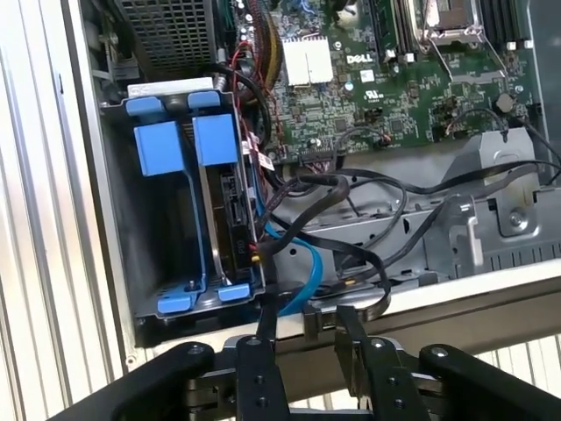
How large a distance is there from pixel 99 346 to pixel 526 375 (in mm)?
452

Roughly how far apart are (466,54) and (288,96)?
198mm

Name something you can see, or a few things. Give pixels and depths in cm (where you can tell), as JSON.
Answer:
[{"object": "disk", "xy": [234, 211], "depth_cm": 19.1}, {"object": "blue cable", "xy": [316, 268]}]

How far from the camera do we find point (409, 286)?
0.659 feet

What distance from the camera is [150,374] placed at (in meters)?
0.094

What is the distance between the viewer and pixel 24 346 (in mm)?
307

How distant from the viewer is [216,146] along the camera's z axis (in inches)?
7.30

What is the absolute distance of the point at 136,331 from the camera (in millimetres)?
168

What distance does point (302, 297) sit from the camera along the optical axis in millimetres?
185

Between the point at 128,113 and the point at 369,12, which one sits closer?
the point at 128,113

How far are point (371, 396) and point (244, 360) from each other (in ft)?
0.119

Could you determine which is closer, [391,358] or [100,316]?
[391,358]

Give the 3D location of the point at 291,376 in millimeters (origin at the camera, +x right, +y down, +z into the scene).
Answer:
(6, 82, 176)

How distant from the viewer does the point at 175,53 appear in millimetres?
253

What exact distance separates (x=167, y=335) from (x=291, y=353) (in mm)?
62

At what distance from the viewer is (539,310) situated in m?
0.199

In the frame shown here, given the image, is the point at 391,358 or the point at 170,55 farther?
the point at 170,55

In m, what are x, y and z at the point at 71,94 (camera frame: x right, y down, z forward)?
(-0.196, -0.114, 0.323)
